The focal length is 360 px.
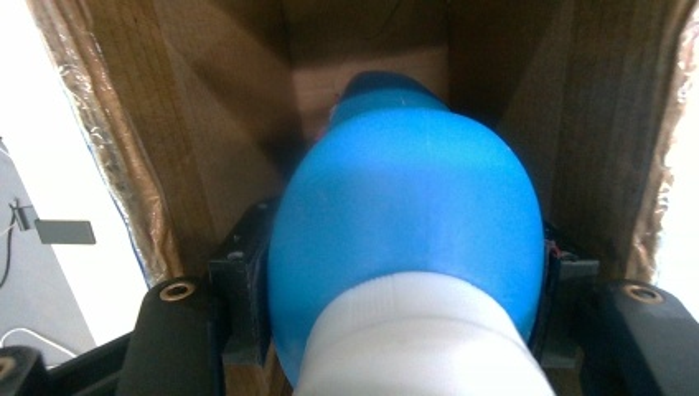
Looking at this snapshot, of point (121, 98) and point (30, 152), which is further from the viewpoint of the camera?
point (30, 152)

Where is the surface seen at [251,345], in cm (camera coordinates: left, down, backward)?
(2.0, 3.0, -7.2)

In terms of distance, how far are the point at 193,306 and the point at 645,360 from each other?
0.240 ft

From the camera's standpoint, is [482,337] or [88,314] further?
[88,314]

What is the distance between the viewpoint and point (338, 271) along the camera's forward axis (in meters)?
0.065

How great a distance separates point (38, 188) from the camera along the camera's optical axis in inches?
11.60

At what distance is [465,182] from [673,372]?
0.040m

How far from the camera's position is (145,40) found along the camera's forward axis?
0.066 metres

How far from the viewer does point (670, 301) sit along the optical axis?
64mm

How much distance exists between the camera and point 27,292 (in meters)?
1.354

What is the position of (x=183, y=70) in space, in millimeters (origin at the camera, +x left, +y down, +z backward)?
(36, -28, -79)

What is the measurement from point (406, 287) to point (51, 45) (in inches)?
2.88

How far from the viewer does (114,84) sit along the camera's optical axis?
0.067 meters

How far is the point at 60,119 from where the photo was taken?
0.266 meters

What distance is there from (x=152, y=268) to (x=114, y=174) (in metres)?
0.022

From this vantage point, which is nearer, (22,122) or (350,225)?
(350,225)

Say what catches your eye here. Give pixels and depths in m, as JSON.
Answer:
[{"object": "blue bottle", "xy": [404, 215], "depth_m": 0.063}]

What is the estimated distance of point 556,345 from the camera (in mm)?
75
